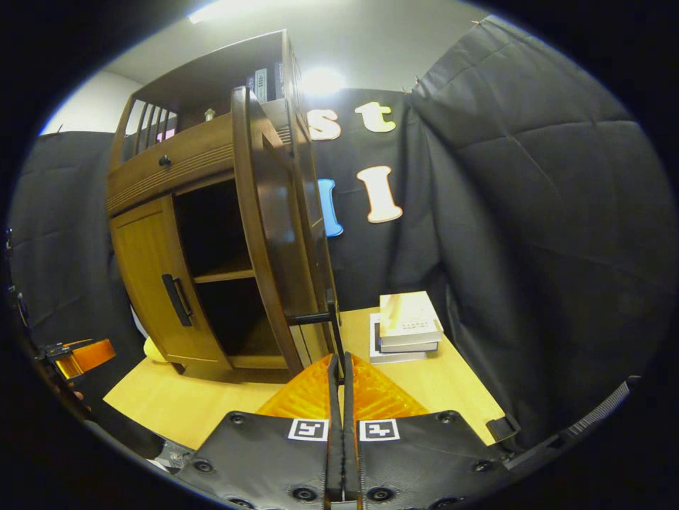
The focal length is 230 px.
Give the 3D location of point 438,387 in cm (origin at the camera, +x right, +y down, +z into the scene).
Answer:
(23.6, 35.6, 41.9)

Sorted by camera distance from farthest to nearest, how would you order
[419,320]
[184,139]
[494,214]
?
1. [494,214]
2. [419,320]
3. [184,139]

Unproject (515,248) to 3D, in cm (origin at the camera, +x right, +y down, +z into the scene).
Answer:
(62.2, -2.9, 62.5)

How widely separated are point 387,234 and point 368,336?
56.3 cm

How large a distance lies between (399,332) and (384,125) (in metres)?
1.154

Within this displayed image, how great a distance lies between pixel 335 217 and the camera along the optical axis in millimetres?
1064

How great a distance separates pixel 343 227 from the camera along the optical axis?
3.504ft

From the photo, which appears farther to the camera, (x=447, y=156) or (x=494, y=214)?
(x=447, y=156)

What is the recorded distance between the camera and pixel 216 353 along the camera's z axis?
0.479 meters

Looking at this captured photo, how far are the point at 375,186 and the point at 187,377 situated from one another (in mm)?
1191

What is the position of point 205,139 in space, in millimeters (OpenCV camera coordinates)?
(-272, -268, 344)

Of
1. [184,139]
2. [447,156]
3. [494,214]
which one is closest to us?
[184,139]

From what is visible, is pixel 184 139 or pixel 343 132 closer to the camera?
pixel 184 139

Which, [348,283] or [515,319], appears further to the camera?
[348,283]

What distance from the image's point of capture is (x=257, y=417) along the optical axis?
0.197 feet

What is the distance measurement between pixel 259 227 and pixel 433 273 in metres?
1.054

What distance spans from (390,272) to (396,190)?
1.488 ft

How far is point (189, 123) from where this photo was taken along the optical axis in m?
0.661

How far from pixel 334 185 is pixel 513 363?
1195 millimetres

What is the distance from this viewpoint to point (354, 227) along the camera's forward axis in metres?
1.065

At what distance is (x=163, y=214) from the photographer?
1.250 feet

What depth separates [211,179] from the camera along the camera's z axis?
374mm

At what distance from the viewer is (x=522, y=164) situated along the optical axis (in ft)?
1.632
